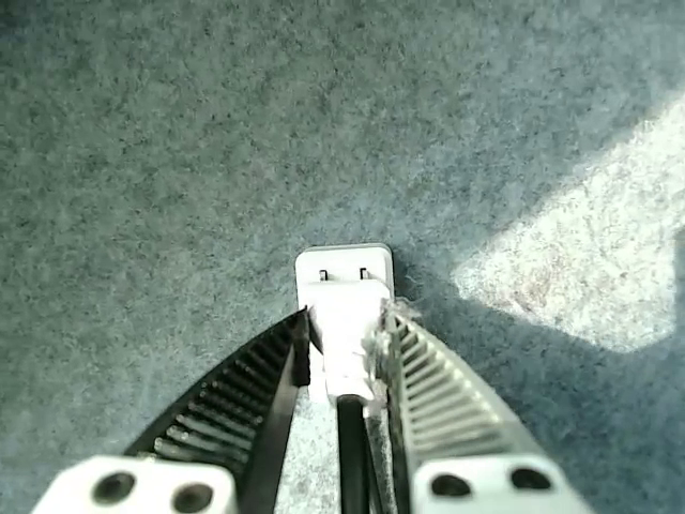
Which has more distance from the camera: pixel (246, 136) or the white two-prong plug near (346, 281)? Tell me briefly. Pixel (246, 136) is the farther one.
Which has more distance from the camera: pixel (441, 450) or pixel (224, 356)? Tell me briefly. Pixel (224, 356) is the farther one.
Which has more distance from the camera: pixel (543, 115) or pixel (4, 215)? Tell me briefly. Pixel (4, 215) is the farther one.
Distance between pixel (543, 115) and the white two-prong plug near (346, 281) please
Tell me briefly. Straight line: 3 inches.
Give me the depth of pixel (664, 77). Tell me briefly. I'd say 6 inches.
